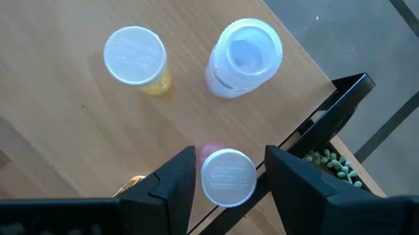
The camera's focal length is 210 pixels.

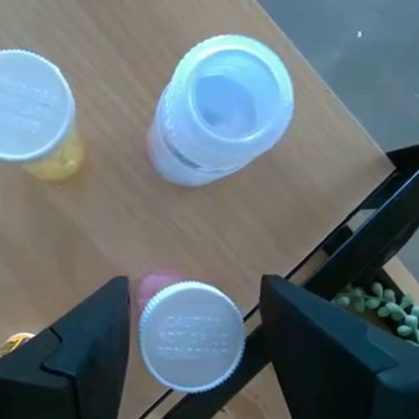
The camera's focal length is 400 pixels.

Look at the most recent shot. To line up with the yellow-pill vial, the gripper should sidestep left.
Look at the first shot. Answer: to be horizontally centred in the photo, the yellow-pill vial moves right.
